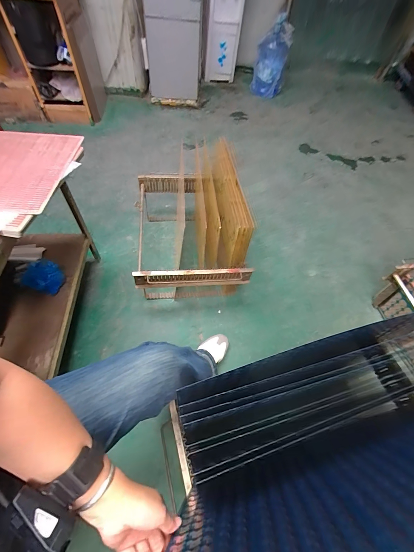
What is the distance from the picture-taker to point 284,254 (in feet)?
3.934

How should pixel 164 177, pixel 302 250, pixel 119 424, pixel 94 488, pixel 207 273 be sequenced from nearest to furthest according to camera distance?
1. pixel 94 488
2. pixel 119 424
3. pixel 207 273
4. pixel 164 177
5. pixel 302 250

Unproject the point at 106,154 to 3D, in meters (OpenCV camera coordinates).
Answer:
(-0.540, -0.656, 1.358)

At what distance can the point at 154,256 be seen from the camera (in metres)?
1.155

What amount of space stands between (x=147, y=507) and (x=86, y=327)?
71.9 cm

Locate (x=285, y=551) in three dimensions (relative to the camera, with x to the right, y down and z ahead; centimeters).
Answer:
(9.1, 31.9, 29.2)

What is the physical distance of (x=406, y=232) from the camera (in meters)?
1.257

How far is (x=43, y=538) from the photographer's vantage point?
0.811 feet

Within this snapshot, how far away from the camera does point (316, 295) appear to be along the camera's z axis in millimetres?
1087

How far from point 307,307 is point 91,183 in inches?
47.46

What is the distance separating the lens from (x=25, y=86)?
1316 millimetres

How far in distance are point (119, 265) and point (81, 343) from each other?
35.3 cm

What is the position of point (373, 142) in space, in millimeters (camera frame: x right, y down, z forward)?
(1268, -1013, 1915)

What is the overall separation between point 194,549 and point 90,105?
1.942 metres

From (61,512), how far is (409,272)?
1.139m

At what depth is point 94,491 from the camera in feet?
0.983

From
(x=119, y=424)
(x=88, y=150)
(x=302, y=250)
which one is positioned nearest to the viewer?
(x=119, y=424)

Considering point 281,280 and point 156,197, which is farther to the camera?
point 156,197

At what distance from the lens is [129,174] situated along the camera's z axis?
138.9 cm

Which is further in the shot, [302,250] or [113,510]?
[302,250]

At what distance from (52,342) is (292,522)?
703 millimetres

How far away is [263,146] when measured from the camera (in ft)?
5.561

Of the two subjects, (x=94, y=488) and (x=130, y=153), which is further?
(x=130, y=153)
